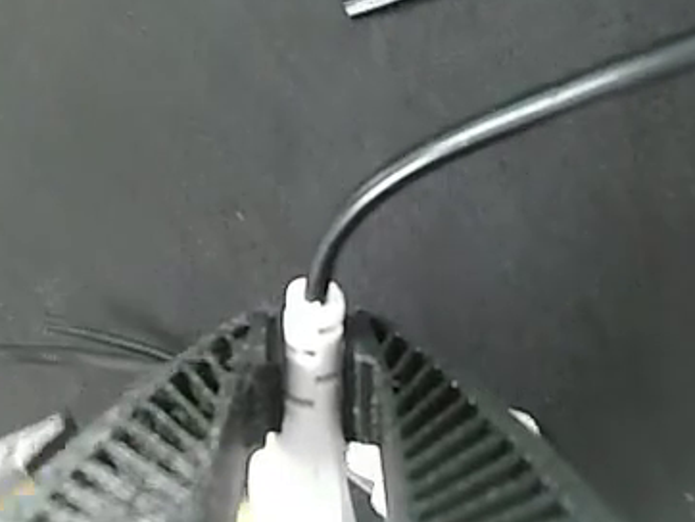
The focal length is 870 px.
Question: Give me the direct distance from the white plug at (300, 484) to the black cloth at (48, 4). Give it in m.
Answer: 0.280

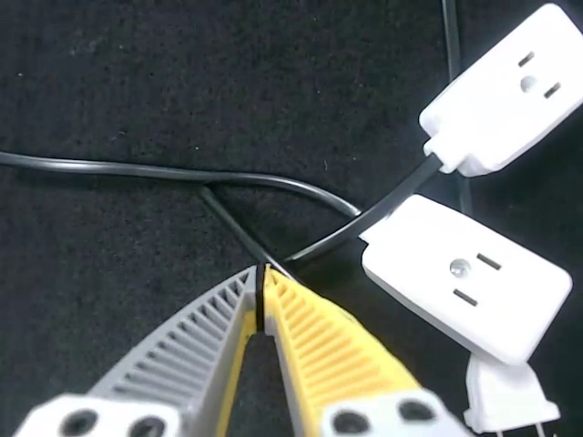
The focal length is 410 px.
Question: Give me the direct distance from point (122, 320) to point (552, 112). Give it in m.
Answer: 0.146

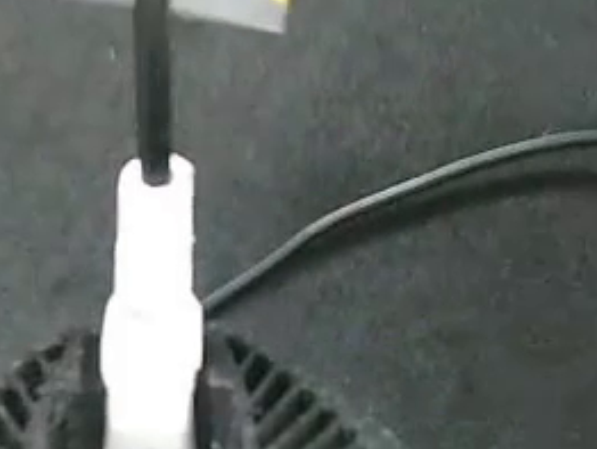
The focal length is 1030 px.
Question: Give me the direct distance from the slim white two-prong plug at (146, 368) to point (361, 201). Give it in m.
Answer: 0.133

